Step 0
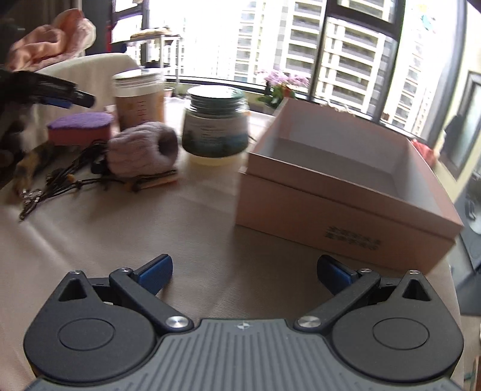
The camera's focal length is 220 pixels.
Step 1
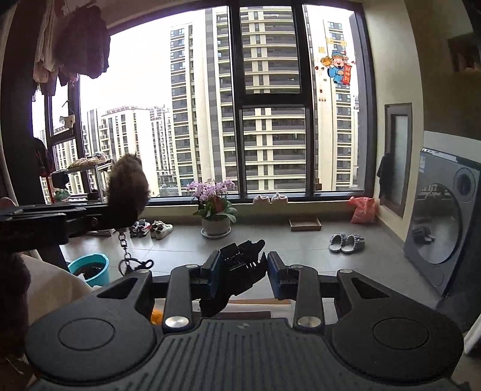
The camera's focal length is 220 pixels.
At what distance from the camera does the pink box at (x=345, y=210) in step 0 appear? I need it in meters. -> It's 0.151 meters away.
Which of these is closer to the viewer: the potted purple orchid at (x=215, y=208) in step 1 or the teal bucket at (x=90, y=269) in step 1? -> Looks like the teal bucket.
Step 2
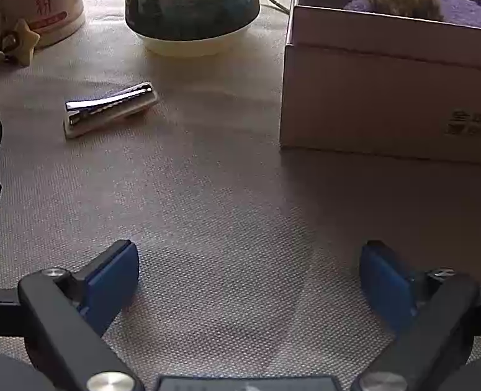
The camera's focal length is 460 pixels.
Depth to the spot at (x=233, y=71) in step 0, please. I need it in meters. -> That's 2.027 meters.
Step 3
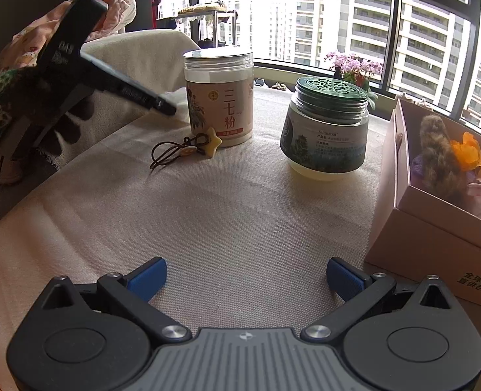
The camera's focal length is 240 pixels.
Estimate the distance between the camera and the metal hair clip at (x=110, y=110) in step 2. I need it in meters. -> The depth is 0.223 meters.
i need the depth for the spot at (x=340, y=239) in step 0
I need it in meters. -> Close to 0.169 meters.
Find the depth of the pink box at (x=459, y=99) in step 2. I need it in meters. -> It's 0.179 meters away.
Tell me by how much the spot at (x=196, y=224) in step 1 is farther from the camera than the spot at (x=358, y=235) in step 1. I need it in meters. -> It's 0.580 meters farther away.
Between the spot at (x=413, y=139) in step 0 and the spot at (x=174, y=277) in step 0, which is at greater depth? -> That's the spot at (x=413, y=139) in step 0.
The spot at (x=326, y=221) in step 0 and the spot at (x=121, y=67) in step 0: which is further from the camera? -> That's the spot at (x=121, y=67) in step 0.
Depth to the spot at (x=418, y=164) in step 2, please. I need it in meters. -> Close to 0.203 meters.
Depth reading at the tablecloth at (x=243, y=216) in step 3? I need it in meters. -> Close to 0.189 meters.
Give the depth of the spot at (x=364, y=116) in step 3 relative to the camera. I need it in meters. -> The spot at (x=364, y=116) in step 3 sits about 0.184 meters away.
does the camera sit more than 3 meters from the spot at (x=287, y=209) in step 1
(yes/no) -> No.
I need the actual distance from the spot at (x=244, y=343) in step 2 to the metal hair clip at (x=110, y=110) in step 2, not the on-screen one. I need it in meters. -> Approximately 0.136 meters.
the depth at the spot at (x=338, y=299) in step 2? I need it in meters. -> Around 0.156 meters.
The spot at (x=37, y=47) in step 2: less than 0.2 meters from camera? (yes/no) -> No.
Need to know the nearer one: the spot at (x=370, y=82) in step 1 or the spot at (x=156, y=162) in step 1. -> The spot at (x=370, y=82) in step 1, by the look of it.
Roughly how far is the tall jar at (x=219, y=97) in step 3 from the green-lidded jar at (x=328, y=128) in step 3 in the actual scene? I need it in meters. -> Roughly 0.110 meters.
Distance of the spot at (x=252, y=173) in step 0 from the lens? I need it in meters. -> The depth is 0.158 meters.
